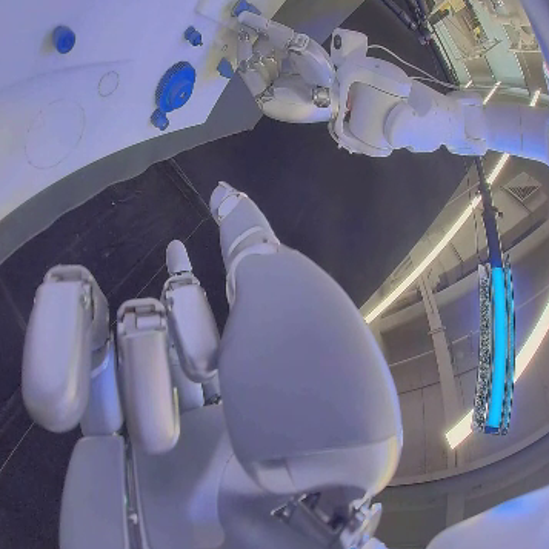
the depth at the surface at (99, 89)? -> About 4.5 in
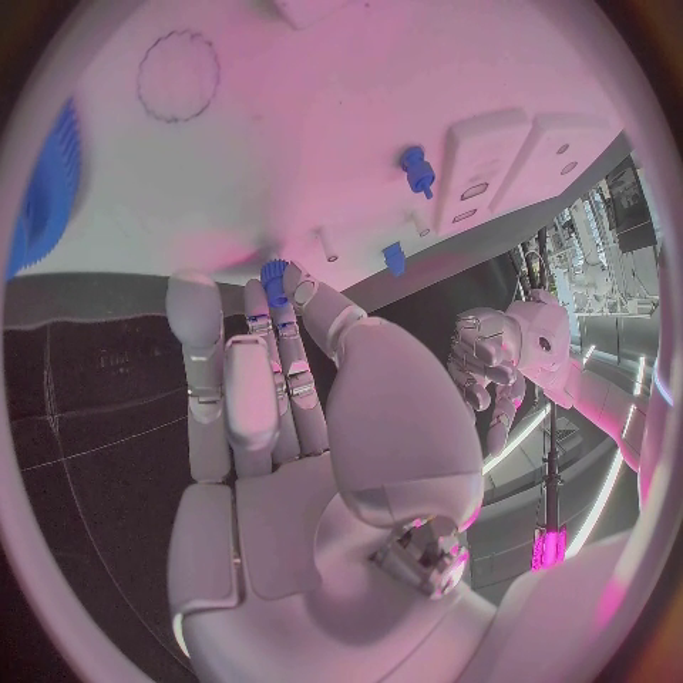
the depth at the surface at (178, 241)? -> About 2.8 in
